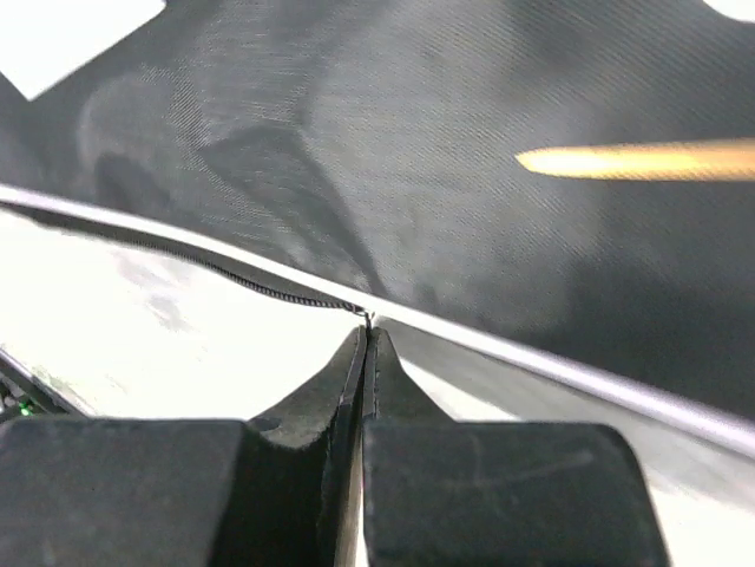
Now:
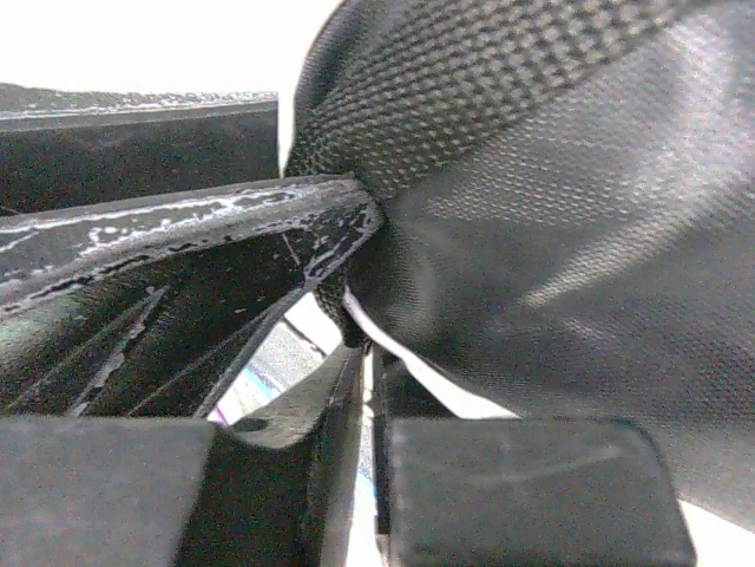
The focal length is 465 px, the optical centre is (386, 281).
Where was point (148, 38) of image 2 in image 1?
[90, 366]
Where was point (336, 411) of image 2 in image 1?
on the gripper
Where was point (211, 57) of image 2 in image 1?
[117, 380]
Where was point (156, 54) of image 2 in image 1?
[94, 373]
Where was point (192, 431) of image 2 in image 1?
on the gripper
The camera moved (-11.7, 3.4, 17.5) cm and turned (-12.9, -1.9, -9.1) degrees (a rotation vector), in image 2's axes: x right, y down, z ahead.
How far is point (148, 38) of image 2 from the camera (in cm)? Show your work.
Same point in image 1: (90, 366)
Lens distortion: small
With the camera's turn undone = (90, 366) rotated by (12.9, 1.9, 9.1) degrees = (111, 215)
Parallax in y = 215 − 38 = 177 px
Pixels from centre = 215 − 281 = -66 px
Depth = (focal length × move down − pixels from centre × move ahead) / parallax = (465 × 3.4 − (-66) × 17.5) / 177 = (1581 − (-1155)) / 177 = 2736 / 177 = 15.5 cm
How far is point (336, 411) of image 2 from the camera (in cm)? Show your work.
Same point in image 1: it moves with the camera, so can't triangulate
Depth by eye ≈ 8.2 cm
